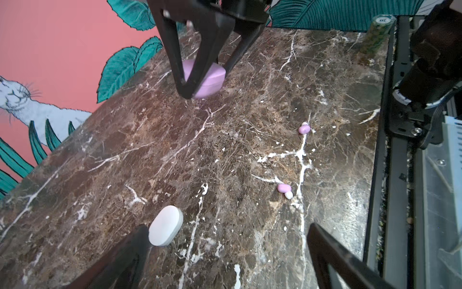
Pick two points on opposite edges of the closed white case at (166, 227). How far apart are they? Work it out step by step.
Actual size ~ 4.5 cm
Edge pixels: (154, 218), (176, 234)
Size in pixels = sqrt((176 - 154)**2 + (234 - 218)**2) = 27 px
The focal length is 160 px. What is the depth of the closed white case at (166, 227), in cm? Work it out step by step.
Depth = focal length * actual size / size in pixels = 160 * 4.5 / 27 = 26.7 cm
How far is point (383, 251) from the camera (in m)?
0.22
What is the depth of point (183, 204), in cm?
30.2
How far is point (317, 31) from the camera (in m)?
0.50
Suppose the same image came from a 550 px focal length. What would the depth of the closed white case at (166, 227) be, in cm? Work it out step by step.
Depth = focal length * actual size / size in pixels = 550 * 4.5 / 27 = 91.7 cm
